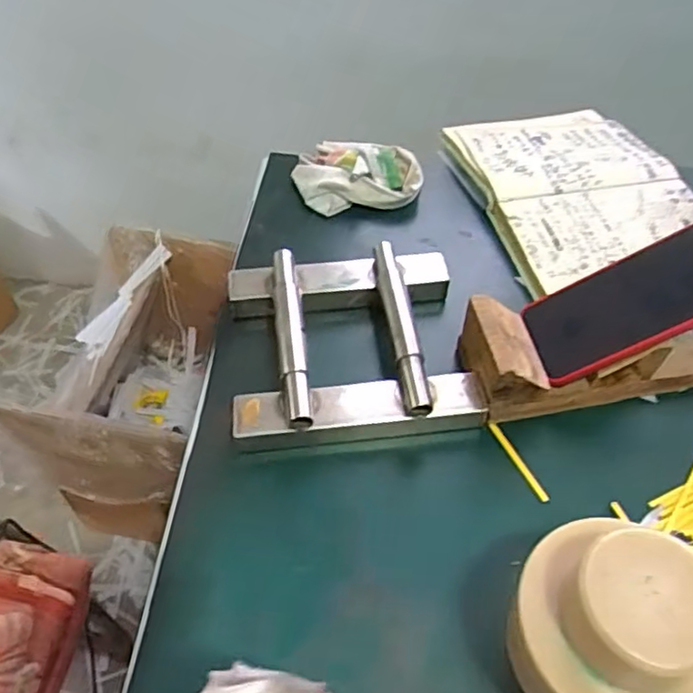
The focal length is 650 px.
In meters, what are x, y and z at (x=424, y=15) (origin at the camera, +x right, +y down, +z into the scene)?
(0.123, -0.524, 1.036)

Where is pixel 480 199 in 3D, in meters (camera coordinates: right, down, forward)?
(0.139, -0.152, 0.677)

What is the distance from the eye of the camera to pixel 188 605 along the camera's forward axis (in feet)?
1.445

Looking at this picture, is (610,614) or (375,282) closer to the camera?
(610,614)

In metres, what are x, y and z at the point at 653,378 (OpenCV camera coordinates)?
(0.249, 0.026, 0.532)

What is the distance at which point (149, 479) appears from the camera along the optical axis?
866mm

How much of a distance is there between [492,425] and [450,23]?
0.768 m

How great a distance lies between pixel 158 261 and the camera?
43.33 inches

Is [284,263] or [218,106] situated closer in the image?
[284,263]

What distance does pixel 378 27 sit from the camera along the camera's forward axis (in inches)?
42.89

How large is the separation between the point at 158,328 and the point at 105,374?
22.2cm

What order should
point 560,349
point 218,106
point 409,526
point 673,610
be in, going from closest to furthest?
1. point 673,610
2. point 409,526
3. point 560,349
4. point 218,106

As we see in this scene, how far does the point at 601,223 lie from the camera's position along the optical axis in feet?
2.129

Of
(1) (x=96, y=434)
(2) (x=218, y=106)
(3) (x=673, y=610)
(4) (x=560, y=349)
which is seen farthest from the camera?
(2) (x=218, y=106)

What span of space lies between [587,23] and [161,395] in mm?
939

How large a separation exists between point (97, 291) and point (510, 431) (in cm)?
124.1

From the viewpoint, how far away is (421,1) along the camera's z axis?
1003 mm

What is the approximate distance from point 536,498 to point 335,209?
35.5 cm

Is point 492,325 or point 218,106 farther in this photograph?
point 218,106

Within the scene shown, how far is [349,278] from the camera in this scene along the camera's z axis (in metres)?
0.587

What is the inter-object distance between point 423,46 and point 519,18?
17.6cm

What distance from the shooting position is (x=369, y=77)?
120.7 centimetres

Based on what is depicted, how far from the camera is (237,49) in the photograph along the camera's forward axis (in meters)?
1.259
